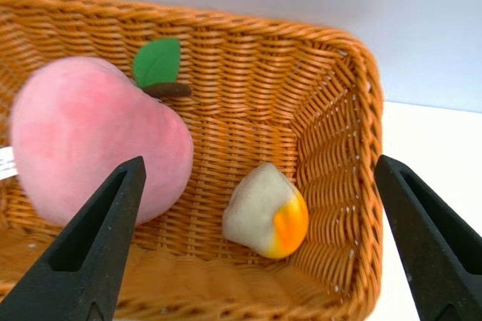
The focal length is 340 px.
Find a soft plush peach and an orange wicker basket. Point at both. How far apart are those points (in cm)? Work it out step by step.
Soft plush peach: at (89, 123), depth ≈ 18.9 cm
Orange wicker basket: at (283, 104), depth ≈ 28.0 cm
Difference in the image plane ≈ 12.5 cm
Depth difference = 28.0 − 18.9 = 9.1 cm
Distance = √(difference in the image plane² + depth difference²) = √(12.5² + 9.1²) = 15.5 cm
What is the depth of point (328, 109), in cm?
25.7
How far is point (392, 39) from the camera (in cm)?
24.9
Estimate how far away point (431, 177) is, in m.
0.31
